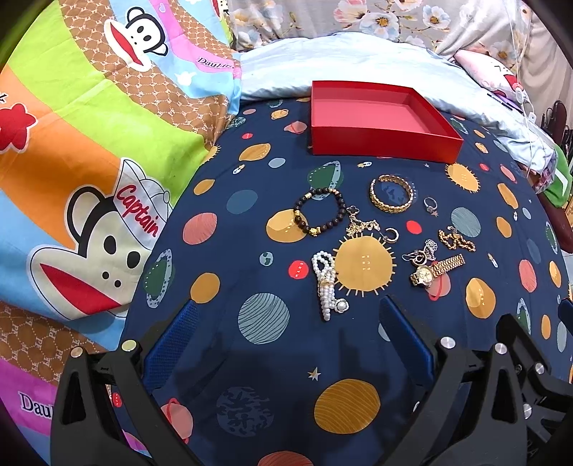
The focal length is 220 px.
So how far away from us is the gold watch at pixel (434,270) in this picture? I'd say 18.7cm.
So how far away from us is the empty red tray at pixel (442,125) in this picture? I'd say 28.3cm.
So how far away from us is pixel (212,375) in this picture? I'd say 15.9cm.
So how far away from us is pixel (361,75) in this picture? I'd say 45.1cm.
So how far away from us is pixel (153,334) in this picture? I'd say 7.3cm.
